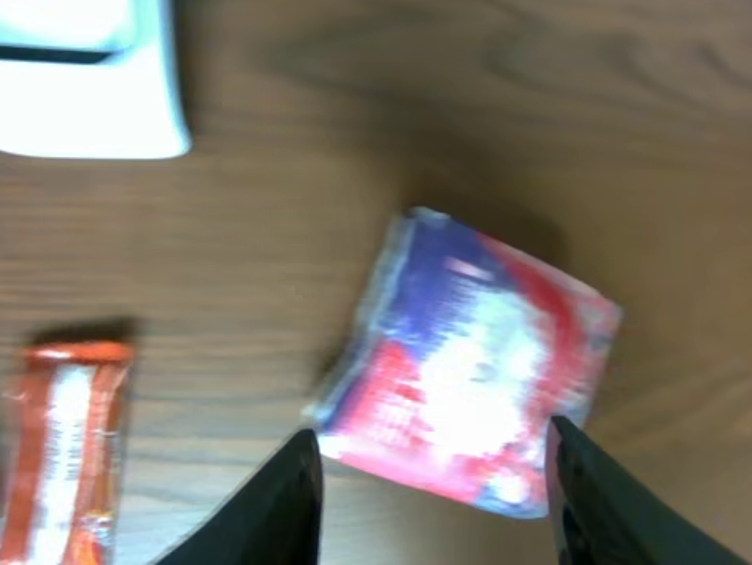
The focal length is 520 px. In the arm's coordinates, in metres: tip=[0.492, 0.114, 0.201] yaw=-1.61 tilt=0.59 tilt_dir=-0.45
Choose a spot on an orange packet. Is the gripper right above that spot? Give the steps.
Orange packet: at (64, 478)
Where the gripper would land: (339, 385)
Offset right in the picture: about -0.124 m
Offset up in the picture: about -0.044 m
Picture right, in the arm's axes = (cos(yaw), sin(yaw)) = (cos(-1.61), sin(-1.61)) = (-0.039, -0.999)
Picture up, in the arm's axes = (-sin(yaw), cos(yaw)) = (0.999, -0.039)
Move = offset right * picture right + offset up * picture up = -0.124 * (-0.039, -0.999) + (-0.044) * (0.999, -0.039) = (-0.039, 0.126) m
Target = tip + move = (0.492, 0.114) + (-0.039, 0.126) = (0.453, 0.240) m
Distance to move = sqrt((-0.039)^2 + 0.126^2) = 0.132 m
Lined up (within 0.02 m)? 0.132 >= 0.02, so no
